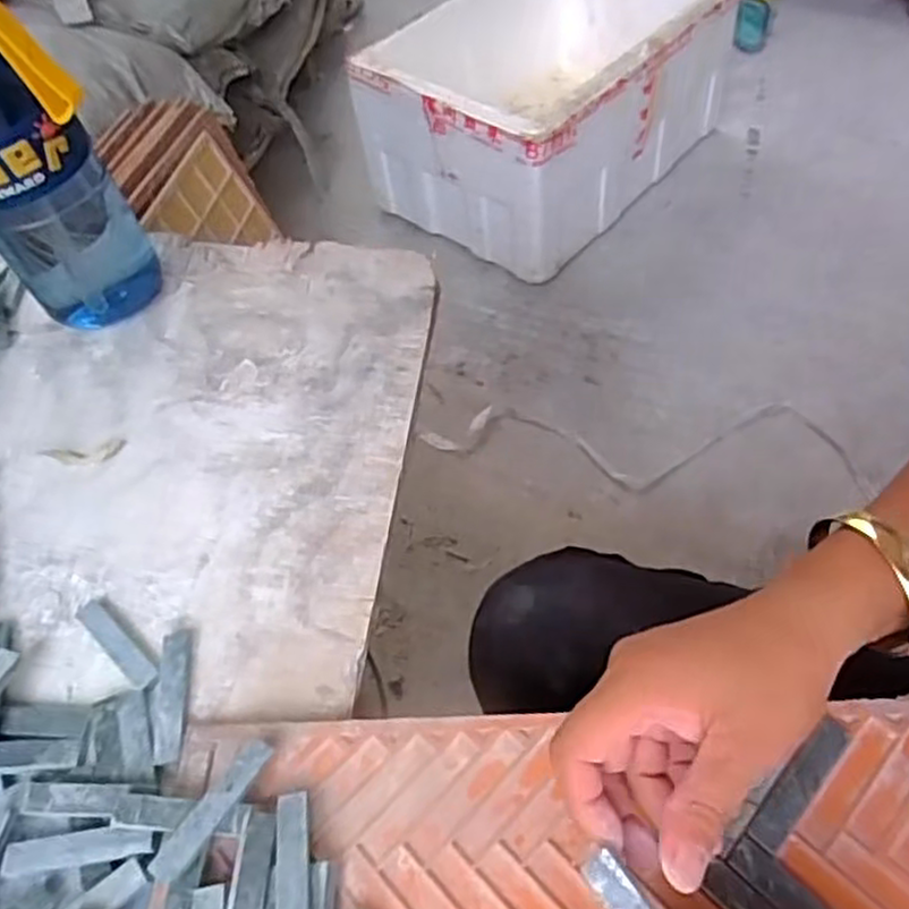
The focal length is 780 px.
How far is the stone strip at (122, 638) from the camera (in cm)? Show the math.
Edge pixels: (88, 601), (154, 684)
Physical size ~ 5.4 cm
Size in the image = sqrt((154 - 88)**2 + (684 - 601)**2) = 106 px
Depth = focal length * physical size / size in the image = 780 * 5.4 / 106 = 39.7 cm
